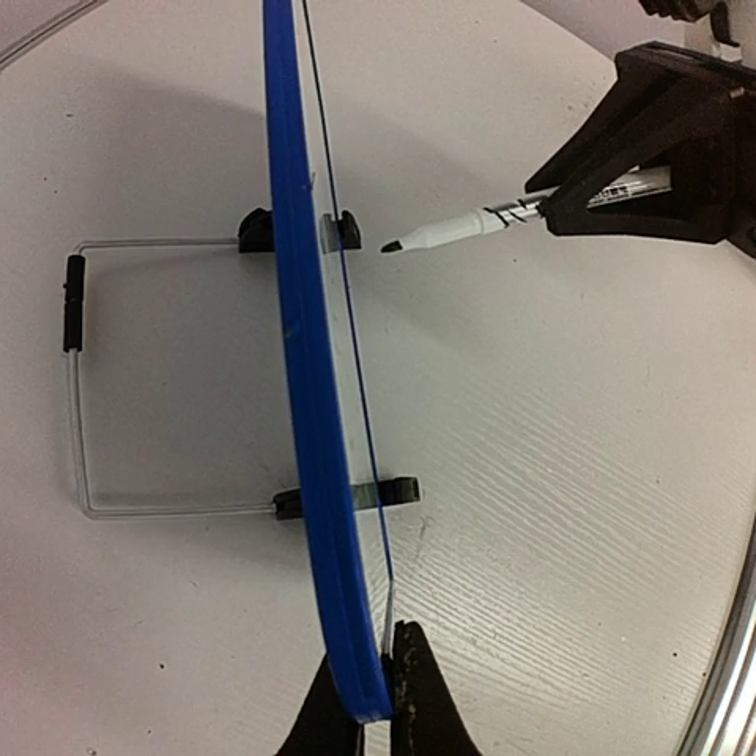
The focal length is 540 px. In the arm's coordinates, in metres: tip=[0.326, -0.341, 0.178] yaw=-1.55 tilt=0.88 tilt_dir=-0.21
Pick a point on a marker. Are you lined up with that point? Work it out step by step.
Marker: pixel (646, 181)
Going straight down, the gripper lands at: (292, 605)
Offset right in the picture: about 0.107 m
Offset up in the picture: about 0.149 m
Picture right, in the arm's axes = (cos(yaw), sin(yaw)) = (cos(-1.55), sin(-1.55)) = (0.021, -1.000)
Picture up, in the arm's axes = (-sin(yaw), cos(yaw)) = (1.000, 0.021)
Move = offset right * picture right + offset up * picture up = 0.107 * (0.021, -1.000) + 0.149 * (1.000, 0.021) = (0.151, -0.104) m
Target = tip + move = (0.326, -0.341) + (0.151, -0.104) = (0.477, -0.445) m
Length of the move = sqrt(0.151^2 + (-0.104)^2) = 0.183 m
Lined up (within 0.02 m)? 0.183 >= 0.02, so no
